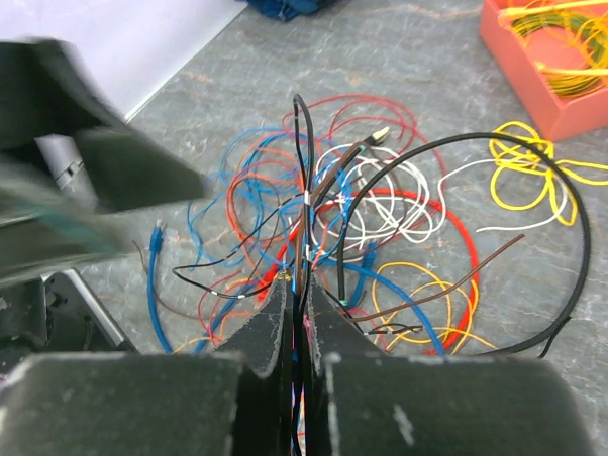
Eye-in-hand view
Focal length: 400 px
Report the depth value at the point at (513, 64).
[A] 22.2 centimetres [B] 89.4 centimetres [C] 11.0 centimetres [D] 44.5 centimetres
D
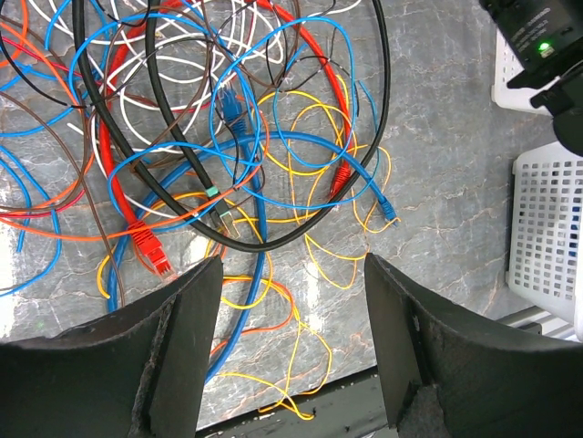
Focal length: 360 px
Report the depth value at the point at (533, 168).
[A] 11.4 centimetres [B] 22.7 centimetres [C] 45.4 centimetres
C
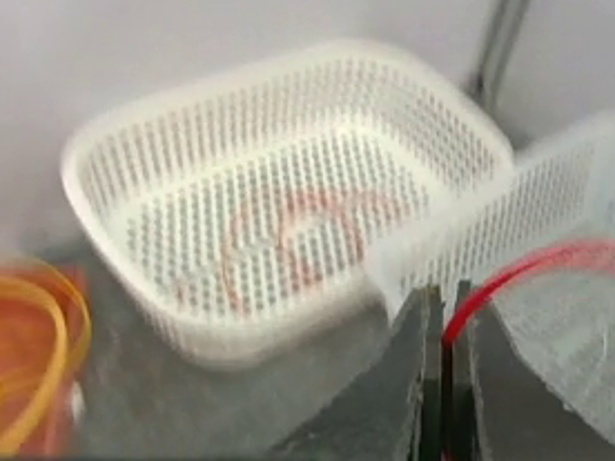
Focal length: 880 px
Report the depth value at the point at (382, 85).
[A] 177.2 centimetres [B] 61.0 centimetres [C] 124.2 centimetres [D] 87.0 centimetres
D
